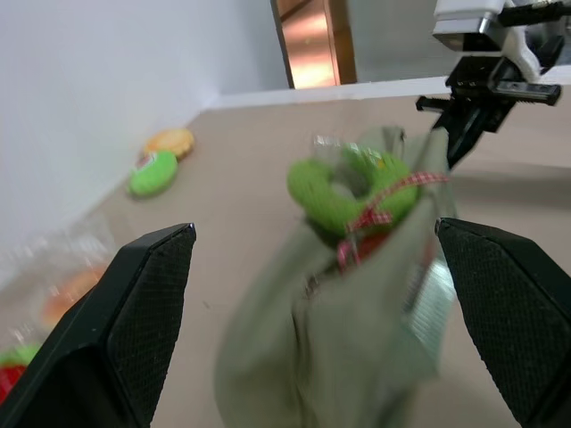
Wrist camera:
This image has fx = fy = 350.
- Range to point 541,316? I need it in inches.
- around 2.5 in
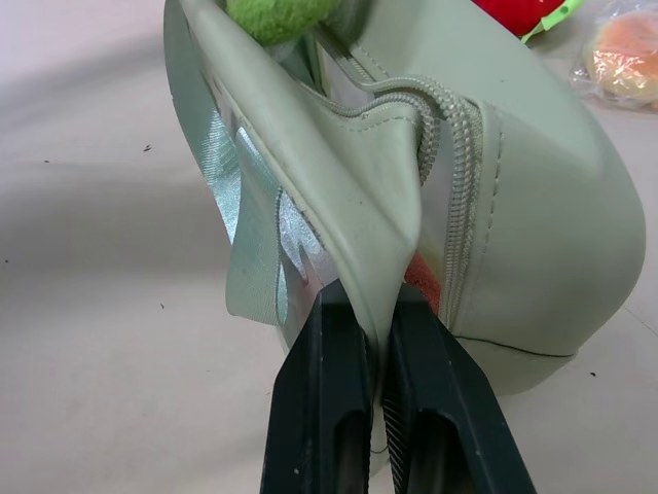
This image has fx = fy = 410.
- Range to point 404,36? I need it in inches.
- around 4.0 in
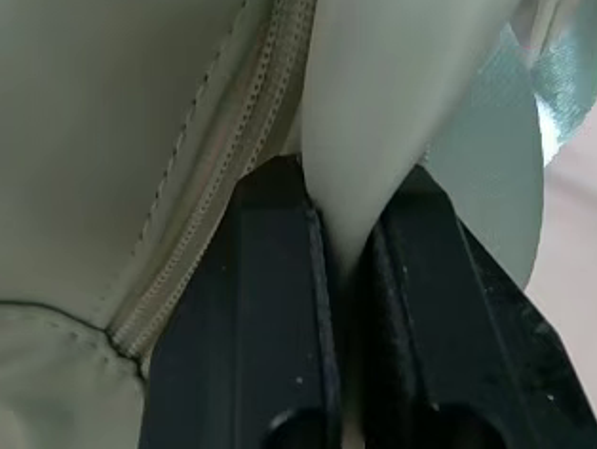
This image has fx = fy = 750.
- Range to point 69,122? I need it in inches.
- around 4.1 in
